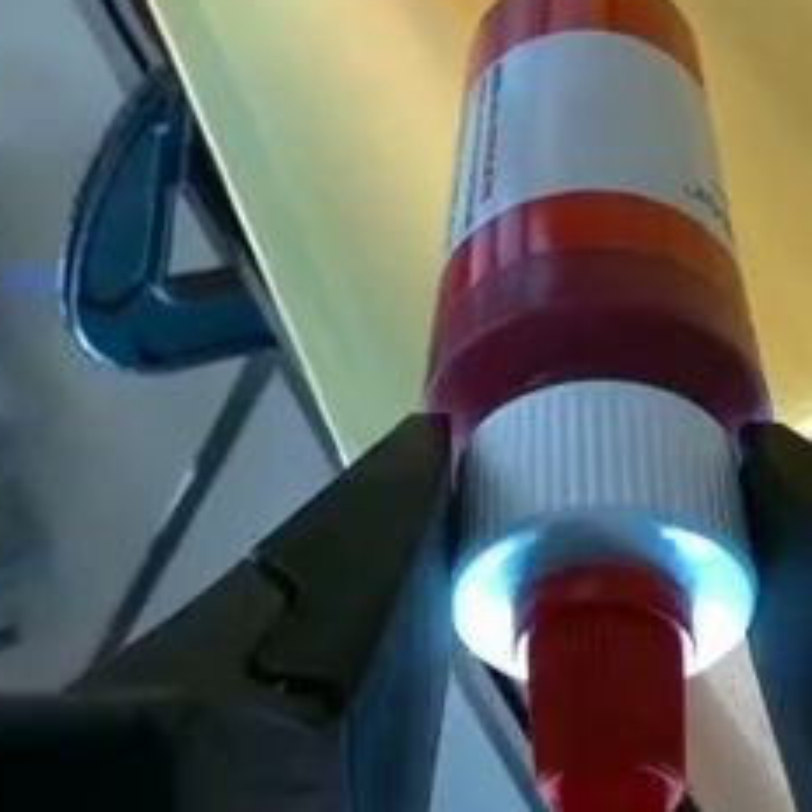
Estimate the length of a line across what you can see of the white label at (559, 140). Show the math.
True size ≈ 3.0 cm
Opposite edges: (460, 140), (708, 140)
Size in pixels = 708 - 460 = 248 px
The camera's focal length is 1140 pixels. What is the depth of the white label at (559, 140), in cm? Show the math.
Depth = focal length × true size / size in pixels = 1140 × 3.0 / 248 = 13.8 cm
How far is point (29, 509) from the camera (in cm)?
311.9
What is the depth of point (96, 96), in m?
2.405
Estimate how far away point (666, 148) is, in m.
0.130
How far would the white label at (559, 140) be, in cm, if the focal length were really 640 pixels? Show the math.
Depth = focal length × true size / size in pixels = 640 × 3.0 / 248 = 7.7 cm
